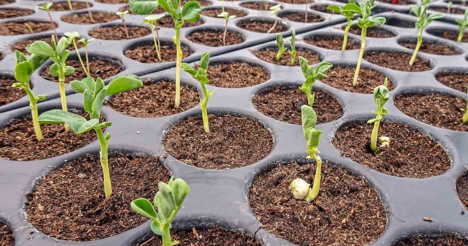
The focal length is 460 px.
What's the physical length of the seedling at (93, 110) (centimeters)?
4.3 centimetres.
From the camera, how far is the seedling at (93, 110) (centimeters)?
16.2 centimetres.
